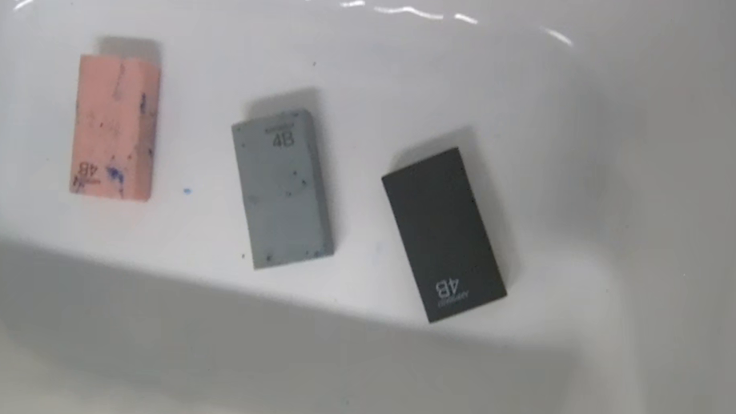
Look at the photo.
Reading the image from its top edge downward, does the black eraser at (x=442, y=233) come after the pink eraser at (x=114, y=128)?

Yes

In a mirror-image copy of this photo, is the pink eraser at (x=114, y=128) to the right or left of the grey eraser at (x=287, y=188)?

Right

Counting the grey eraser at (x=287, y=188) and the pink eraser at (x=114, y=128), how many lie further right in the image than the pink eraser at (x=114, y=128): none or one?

One

